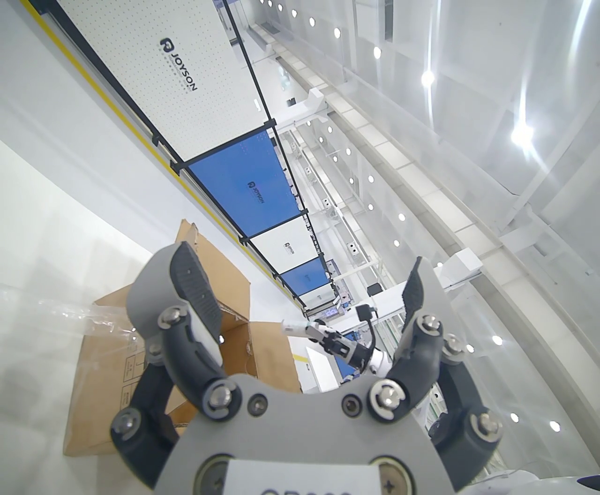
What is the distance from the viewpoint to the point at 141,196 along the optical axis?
1621 mm

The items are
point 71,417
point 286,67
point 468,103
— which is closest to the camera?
point 71,417

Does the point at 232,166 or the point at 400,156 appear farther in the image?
the point at 400,156

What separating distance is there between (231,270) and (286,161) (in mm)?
2327

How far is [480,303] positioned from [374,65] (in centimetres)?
866.5

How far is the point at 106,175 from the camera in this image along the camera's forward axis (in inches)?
53.59

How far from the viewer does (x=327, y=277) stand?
16.872 feet

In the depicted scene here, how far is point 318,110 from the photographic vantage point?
942.9 centimetres

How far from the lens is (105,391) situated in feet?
0.910

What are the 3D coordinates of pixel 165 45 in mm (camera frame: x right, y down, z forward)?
(-1062, -1521, 1569)

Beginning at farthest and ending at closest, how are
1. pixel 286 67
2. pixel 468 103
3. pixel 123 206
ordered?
1. pixel 286 67
2. pixel 468 103
3. pixel 123 206

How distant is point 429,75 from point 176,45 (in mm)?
7096

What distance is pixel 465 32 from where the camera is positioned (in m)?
4.692

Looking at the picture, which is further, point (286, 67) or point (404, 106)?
point (286, 67)

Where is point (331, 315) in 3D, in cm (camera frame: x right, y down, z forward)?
(80.9, 208.0, 687.3)

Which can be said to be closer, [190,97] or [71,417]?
[71,417]

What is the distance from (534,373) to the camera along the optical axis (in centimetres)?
559.5

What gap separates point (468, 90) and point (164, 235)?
7.538 m

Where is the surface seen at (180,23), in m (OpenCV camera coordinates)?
(-0.915, -1.635, 1.501)

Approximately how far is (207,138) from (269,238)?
1712 millimetres

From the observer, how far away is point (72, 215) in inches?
16.29

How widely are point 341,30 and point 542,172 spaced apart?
8.144m

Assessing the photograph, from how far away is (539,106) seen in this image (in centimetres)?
421.5
